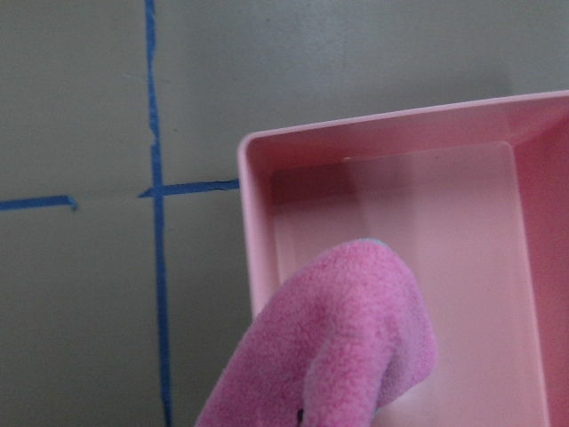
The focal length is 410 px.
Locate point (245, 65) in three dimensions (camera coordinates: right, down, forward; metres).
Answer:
(-0.039, -0.143, 0.400)

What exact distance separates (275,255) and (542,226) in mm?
226

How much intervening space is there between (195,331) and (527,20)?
0.43m

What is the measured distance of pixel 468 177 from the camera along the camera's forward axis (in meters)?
0.38

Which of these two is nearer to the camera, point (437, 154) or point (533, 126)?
point (533, 126)

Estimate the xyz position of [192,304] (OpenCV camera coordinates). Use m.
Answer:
(-0.088, 0.087, 0.386)

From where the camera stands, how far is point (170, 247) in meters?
0.39

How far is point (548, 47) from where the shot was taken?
1.258 ft

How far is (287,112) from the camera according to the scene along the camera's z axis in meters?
0.39

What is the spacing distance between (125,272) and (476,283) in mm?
325

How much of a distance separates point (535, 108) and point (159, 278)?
34.5 cm

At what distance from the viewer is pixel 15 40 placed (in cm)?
41.1

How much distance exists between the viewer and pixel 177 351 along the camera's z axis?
38.6 centimetres

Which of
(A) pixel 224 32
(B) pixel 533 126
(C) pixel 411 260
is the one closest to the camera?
(B) pixel 533 126

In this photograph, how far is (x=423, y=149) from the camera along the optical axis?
1.250ft

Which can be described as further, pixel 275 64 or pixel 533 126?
pixel 275 64

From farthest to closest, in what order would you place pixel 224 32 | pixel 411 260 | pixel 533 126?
pixel 224 32 > pixel 411 260 > pixel 533 126

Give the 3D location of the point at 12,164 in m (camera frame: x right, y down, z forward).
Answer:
(-0.268, -0.047, 0.403)

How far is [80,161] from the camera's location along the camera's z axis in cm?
40.0

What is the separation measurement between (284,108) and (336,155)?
2.84 inches

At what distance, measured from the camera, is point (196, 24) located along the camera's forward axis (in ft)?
1.32

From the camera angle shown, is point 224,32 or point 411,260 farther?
point 224,32

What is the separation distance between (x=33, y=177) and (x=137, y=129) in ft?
0.37
